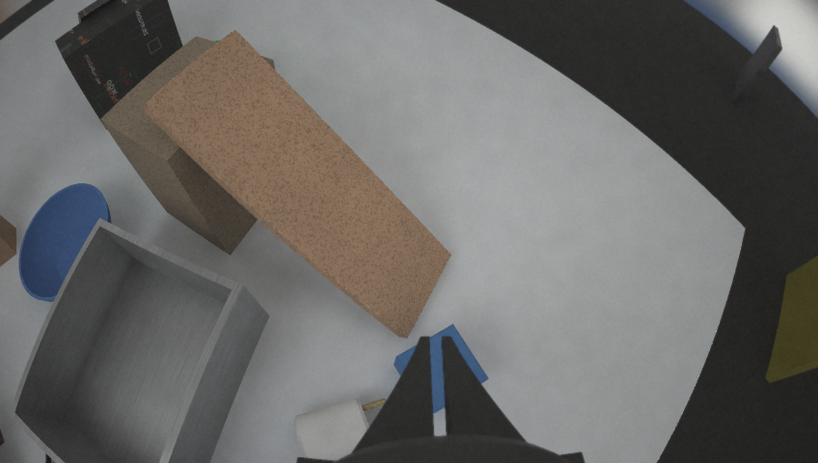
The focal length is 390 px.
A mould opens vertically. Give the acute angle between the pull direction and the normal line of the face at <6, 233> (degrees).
around 90°

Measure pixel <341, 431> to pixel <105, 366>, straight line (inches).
around 7.8 inches

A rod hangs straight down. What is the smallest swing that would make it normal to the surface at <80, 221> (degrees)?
around 35°

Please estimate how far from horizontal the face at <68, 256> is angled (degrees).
around 0°

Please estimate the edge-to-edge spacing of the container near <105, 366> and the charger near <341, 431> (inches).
around 1.9 inches

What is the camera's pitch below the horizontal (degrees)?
around 61°

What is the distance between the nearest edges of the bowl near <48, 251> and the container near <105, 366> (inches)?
around 0.4 inches

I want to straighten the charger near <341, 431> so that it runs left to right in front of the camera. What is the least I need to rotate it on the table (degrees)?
around 21°

